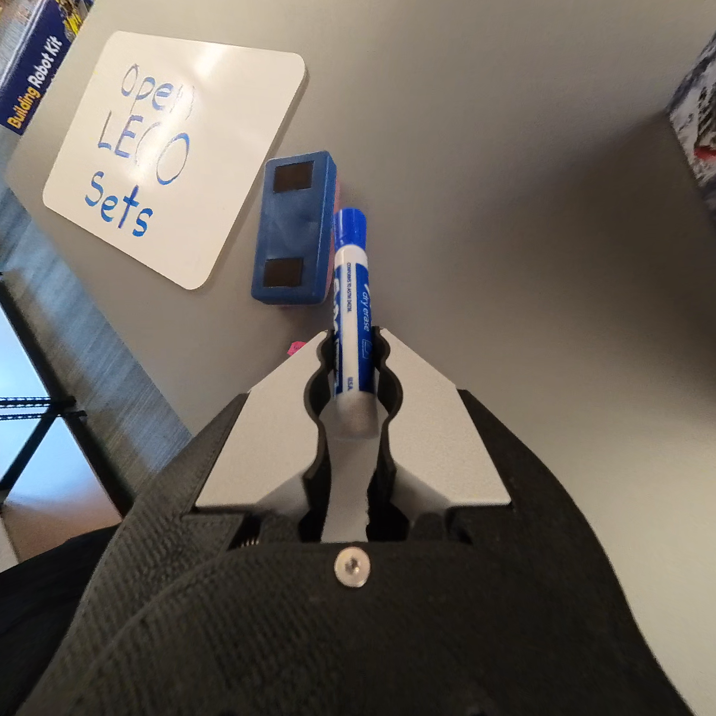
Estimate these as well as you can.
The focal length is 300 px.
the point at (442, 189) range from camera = 0.209m.
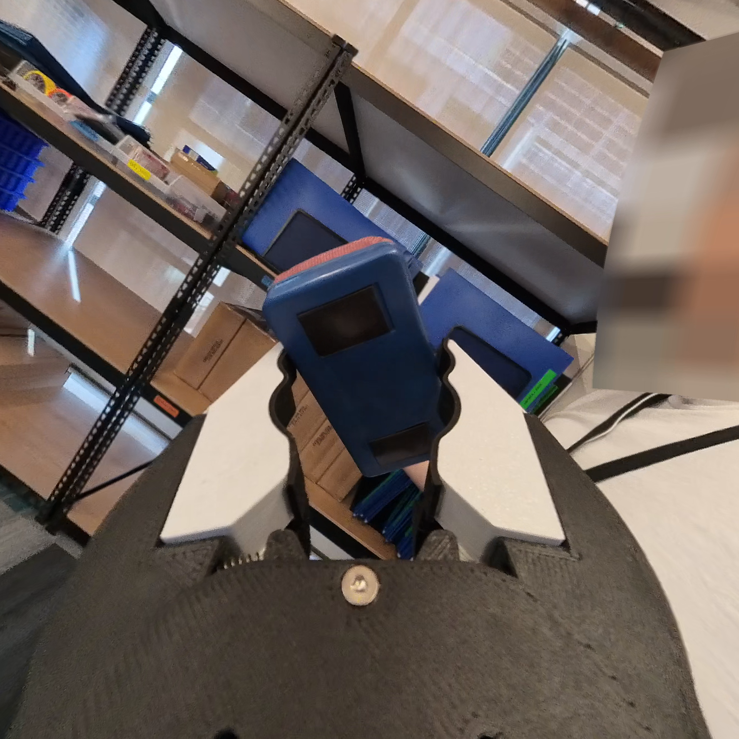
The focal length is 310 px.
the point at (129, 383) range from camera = 0.994m.
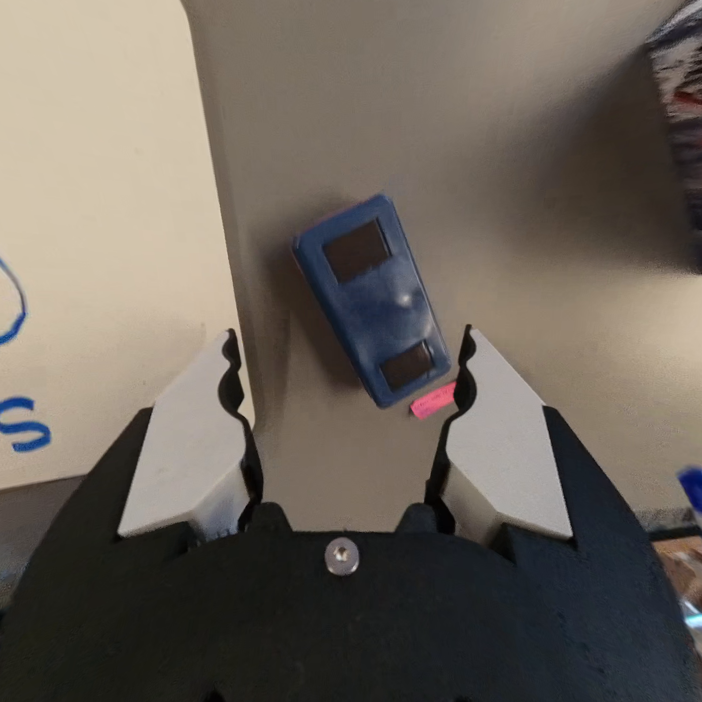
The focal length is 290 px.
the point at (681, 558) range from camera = 1.775m.
